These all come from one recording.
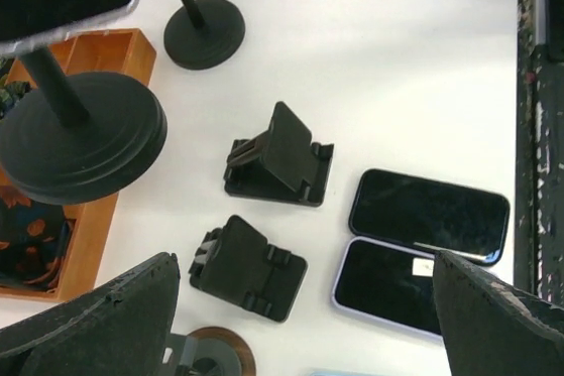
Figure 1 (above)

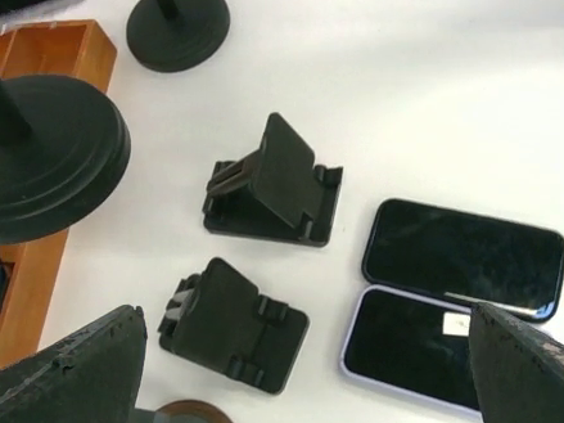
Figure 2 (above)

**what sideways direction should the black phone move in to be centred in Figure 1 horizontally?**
left

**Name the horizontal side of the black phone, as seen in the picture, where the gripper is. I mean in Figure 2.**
left

